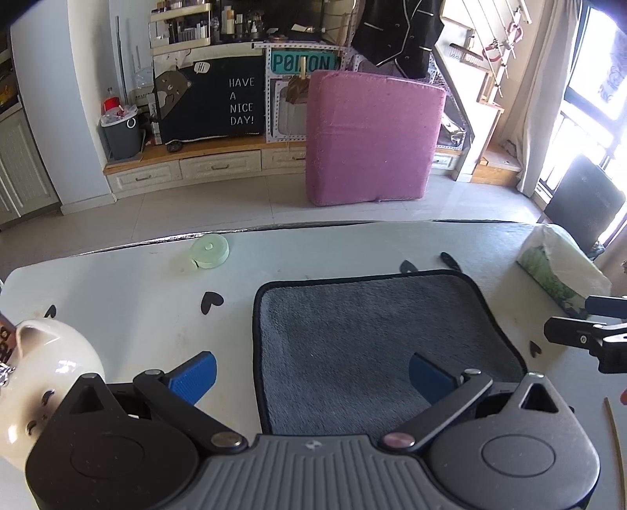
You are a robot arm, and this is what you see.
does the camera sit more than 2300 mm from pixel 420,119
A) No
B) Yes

A

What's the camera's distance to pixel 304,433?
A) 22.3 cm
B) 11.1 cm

A

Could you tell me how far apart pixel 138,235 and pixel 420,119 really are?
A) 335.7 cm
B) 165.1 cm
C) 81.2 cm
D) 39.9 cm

B

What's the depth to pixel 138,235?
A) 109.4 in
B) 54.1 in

B

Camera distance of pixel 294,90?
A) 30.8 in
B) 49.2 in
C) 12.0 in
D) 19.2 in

B

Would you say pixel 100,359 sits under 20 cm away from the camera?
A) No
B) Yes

A

